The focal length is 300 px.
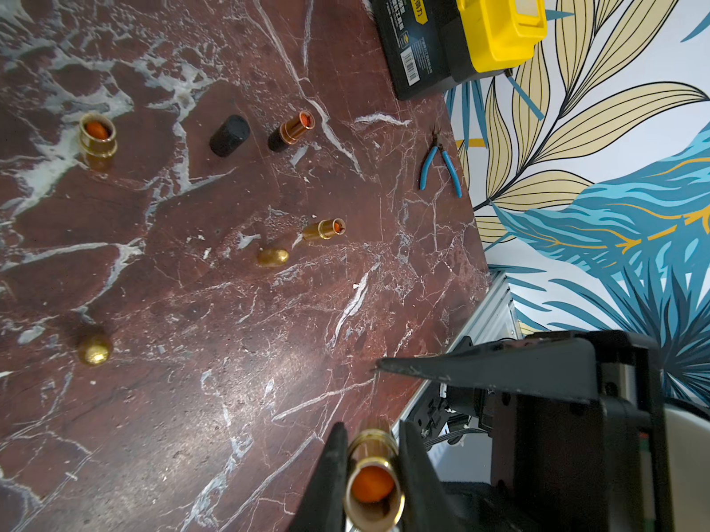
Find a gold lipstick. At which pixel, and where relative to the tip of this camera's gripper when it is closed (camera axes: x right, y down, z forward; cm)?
[374,487], offset (-0.1, 0.7, -1.4)

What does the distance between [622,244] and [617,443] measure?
57.0 cm

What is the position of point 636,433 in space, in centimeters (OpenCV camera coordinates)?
(10.2, 5.7, 10.1)

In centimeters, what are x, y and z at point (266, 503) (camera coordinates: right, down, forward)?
(-8.8, 22.4, 30.7)

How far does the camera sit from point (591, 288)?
22.60 inches

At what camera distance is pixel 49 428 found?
8.47 inches

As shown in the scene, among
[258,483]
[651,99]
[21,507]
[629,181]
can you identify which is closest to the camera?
[21,507]

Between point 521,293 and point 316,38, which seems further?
point 521,293

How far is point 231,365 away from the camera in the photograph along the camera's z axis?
0.291m

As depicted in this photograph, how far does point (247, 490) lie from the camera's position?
0.972 ft

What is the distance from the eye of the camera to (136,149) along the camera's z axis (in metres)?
0.252

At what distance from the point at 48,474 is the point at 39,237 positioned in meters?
0.150

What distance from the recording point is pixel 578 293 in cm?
59.6

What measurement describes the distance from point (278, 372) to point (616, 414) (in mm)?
285

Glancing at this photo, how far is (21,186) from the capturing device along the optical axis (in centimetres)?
21.2

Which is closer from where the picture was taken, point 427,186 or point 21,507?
point 21,507

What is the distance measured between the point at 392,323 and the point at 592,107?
458mm

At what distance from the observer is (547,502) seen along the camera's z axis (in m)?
0.120
